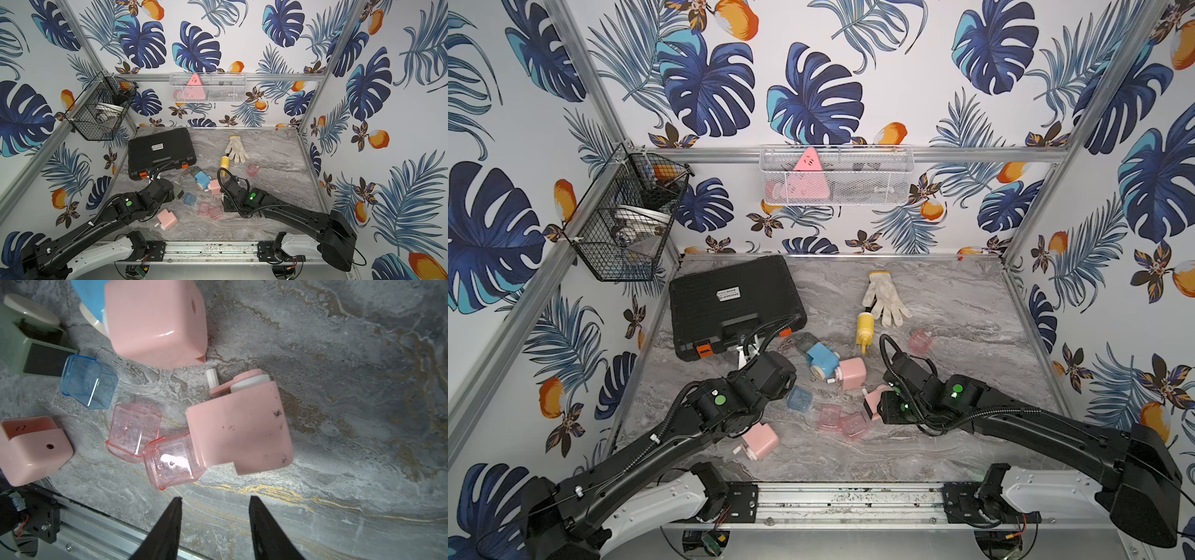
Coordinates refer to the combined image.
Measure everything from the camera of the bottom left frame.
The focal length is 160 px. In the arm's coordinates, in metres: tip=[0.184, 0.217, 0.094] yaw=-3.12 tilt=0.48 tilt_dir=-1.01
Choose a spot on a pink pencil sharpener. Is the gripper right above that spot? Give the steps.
Pink pencil sharpener: pixel (239, 430)
Spot straight below the gripper: (238, 460)
Error right in the image: about 0.009 m
Error up in the image: about 0.040 m
Image right, in the arm's axes = (cos(yaw), sin(yaw)) = (cos(-3.12), sin(-3.12)) = (-1.000, -0.022)
Image up, in the arm's axes = (-sin(yaw), cos(yaw)) = (0.022, -1.000)
Move = error right * image right + error up * image up = 0.009 * (-1.000, -0.022) + 0.040 * (0.022, -1.000) = (-0.008, -0.040) m
Target = tip + move = (0.184, 0.217) + (-0.008, -0.040) = (0.176, 0.177) m
Length of the move = sqrt((-0.008)^2 + (-0.040)^2) = 0.041 m
Lined up (within 0.02 m)? 0.041 >= 0.02, so no
